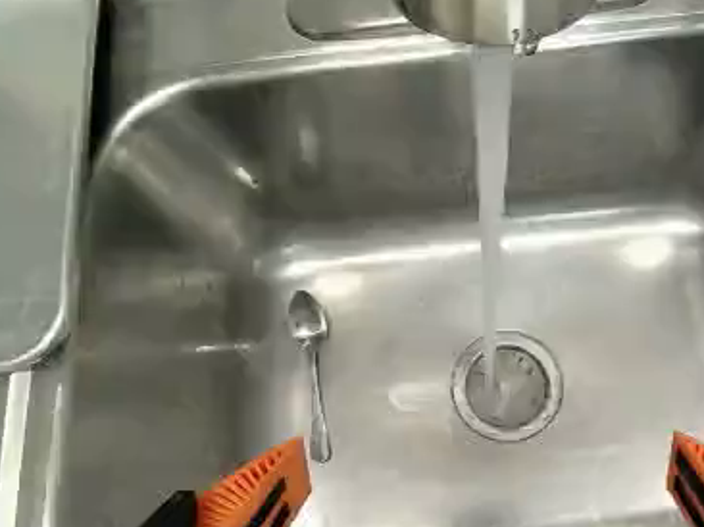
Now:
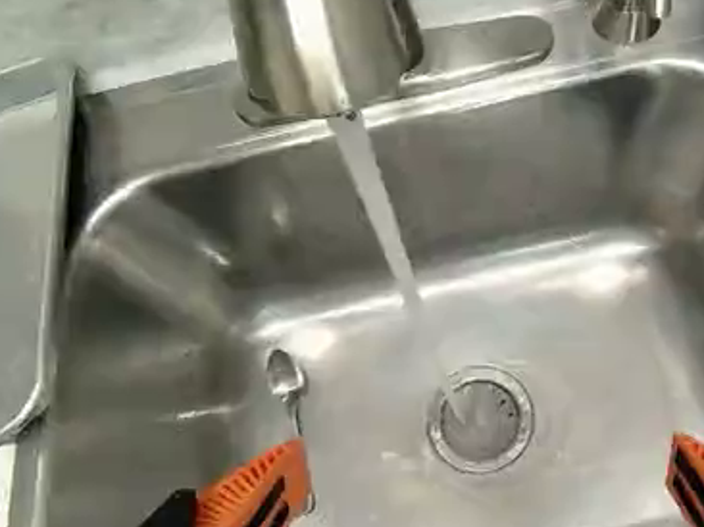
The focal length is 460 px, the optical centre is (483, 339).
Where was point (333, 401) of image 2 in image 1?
[356, 350]
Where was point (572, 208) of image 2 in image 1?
[634, 175]
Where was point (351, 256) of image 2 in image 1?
[383, 197]
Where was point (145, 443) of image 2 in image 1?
[165, 378]
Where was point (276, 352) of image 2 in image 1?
[299, 293]
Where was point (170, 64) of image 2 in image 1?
out of view
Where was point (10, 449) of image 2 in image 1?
[25, 377]
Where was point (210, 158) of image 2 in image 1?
[256, 70]
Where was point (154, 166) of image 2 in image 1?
[192, 71]
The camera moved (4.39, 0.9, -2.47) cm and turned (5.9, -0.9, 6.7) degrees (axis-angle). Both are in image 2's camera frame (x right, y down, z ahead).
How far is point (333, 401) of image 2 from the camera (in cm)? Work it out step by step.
Match in image 1: (356, 350)
Lens distortion: small
With the camera's turn undone = (356, 350) rotated by (-5.9, 0.9, -6.7) degrees = (368, 412)
Disparity in x = 368 - 333 = 35 px
Pixels from centre = 368 - 483 = -115 px
Depth = (focal length · move right - pixels from centre · move ahead) / disparity = (460 · 4.39 - (-115) · (-2.47)) / 35 = (2019.4 - 284.05) / 35 = 1735.35 / 35 = 49.6 cm
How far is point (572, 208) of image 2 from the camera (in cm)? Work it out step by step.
Match in image 1: (634, 175)
Lens distortion: small
With the camera's turn undone = (634, 175) rotated by (-5.9, 0.9, -6.7) degrees = (620, 210)
Disparity in x = 620 - 572 = 48 px
Pixels from centre = 620 - 483 = 137 px
Depth = (focal length · move right - pixels from centre · move ahead) / disparity = (460 · 4.39 - 137 · (-2.47)) / 48 = (2019.4 - (-338.39)) / 48 = 2357.79 / 48 = 49.1 cm
